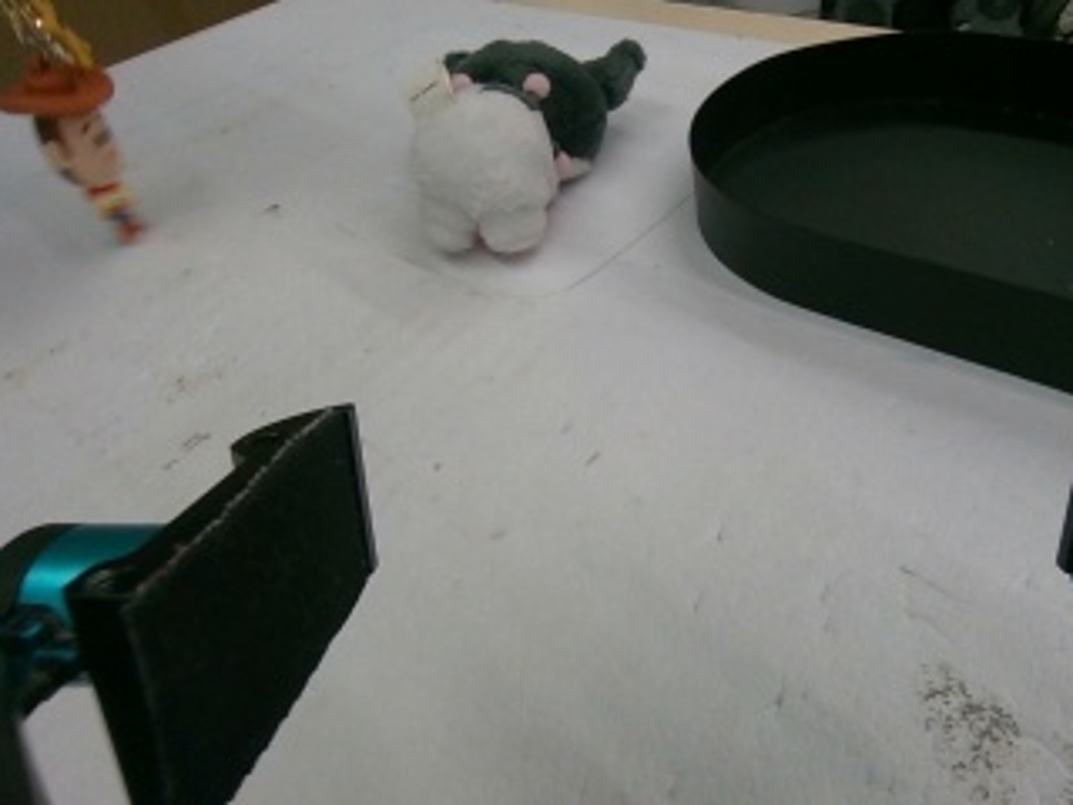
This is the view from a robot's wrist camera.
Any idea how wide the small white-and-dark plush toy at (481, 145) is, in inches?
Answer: 1.9 inches
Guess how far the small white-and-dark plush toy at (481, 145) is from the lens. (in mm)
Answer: 243 millimetres
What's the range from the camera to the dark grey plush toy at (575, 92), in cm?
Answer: 28.2 centimetres
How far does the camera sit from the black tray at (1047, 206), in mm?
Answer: 255 millimetres
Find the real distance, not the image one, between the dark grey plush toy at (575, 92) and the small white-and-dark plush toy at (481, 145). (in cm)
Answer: 5.9 centimetres
